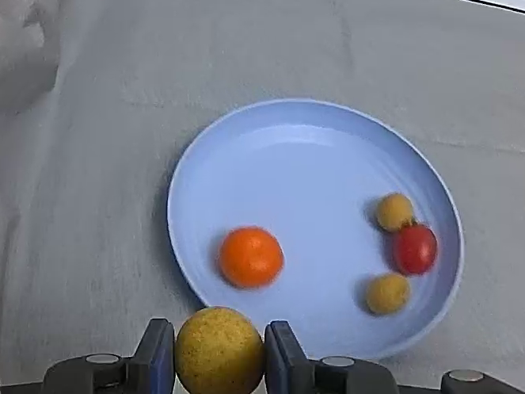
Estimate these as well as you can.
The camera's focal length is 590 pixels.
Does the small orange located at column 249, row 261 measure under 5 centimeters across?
yes

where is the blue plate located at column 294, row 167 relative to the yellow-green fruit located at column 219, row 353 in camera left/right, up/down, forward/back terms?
right 5.0 centimeters, up 5.2 centimeters and forward 28.5 centimeters

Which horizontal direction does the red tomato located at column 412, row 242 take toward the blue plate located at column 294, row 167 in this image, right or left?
left

